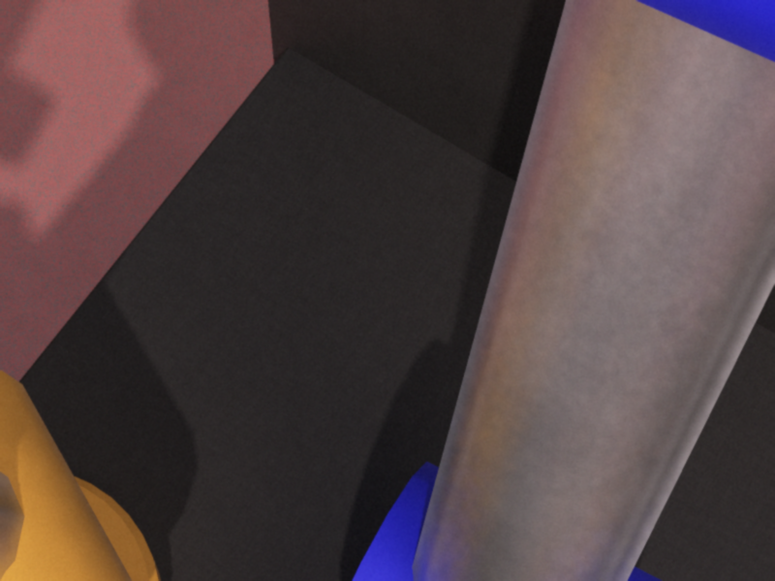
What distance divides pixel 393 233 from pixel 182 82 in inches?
45.54

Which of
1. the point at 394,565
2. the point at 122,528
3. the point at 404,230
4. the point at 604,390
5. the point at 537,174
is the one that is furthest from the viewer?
the point at 404,230

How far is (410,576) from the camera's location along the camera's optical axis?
2.443ft

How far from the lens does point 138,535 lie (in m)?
0.87

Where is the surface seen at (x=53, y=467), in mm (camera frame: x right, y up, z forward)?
(-139, -73, 762)

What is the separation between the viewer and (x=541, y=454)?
59.0cm

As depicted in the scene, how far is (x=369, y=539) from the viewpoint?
0.90 meters

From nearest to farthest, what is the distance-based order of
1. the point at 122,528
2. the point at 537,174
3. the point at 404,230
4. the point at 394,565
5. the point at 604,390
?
the point at 537,174 → the point at 604,390 → the point at 394,565 → the point at 122,528 → the point at 404,230

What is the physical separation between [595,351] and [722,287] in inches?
1.82

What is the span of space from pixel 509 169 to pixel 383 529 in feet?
0.94

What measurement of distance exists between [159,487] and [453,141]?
24.5 centimetres

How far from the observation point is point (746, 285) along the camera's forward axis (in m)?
0.51

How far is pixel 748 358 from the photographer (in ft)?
3.10

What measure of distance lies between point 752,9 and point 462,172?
1.935 feet

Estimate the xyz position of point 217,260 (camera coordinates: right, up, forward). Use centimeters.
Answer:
(-8.9, 1.6, 96.3)

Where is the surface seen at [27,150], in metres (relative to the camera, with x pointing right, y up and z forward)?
(-0.402, 0.156, 2.047)

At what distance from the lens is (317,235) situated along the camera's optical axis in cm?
96.9

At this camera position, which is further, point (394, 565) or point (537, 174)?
point (394, 565)

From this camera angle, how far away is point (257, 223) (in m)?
0.97

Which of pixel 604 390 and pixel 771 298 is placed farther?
pixel 771 298

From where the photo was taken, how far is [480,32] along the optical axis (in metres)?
0.88

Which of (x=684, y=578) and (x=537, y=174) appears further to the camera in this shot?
(x=684, y=578)

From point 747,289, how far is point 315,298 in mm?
463
